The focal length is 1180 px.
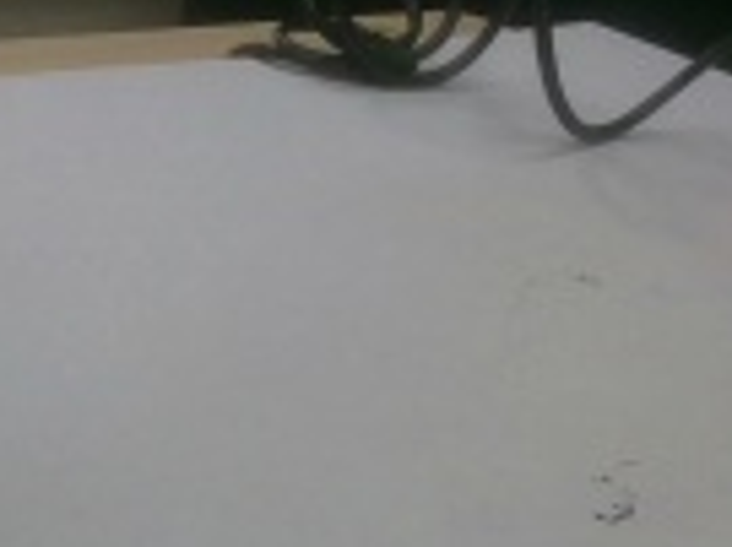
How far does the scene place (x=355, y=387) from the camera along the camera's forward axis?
0.30 m

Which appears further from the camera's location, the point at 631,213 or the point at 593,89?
the point at 593,89

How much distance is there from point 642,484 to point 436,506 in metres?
0.06

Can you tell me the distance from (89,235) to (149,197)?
0.120ft

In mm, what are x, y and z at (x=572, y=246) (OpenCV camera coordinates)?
(71, -9, 413)

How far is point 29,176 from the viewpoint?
0.39 metres

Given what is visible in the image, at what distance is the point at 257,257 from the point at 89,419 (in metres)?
0.10

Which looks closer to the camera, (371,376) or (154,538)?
(154,538)

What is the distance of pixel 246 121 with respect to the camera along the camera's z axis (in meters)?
0.47

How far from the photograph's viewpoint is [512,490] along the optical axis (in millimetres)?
274

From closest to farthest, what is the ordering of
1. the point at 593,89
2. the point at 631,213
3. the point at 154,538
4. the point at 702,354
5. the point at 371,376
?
the point at 154,538, the point at 371,376, the point at 702,354, the point at 631,213, the point at 593,89

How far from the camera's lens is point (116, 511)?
241 mm

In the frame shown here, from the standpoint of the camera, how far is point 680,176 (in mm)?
507

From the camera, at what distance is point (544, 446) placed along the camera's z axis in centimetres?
29.4

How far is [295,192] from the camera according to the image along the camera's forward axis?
41.1 centimetres

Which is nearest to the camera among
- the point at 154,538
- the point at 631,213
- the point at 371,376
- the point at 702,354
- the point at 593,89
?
the point at 154,538

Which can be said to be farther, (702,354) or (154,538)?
(702,354)

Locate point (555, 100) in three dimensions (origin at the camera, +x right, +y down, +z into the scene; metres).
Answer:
(0.083, -0.075, 0.523)

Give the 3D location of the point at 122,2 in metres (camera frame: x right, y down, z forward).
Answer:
(-0.360, -0.396, 1.755)

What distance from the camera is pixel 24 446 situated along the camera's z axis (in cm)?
25.6

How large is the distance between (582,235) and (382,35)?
0.20 m

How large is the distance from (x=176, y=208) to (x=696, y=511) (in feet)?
0.63

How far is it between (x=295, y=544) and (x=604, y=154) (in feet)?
1.03
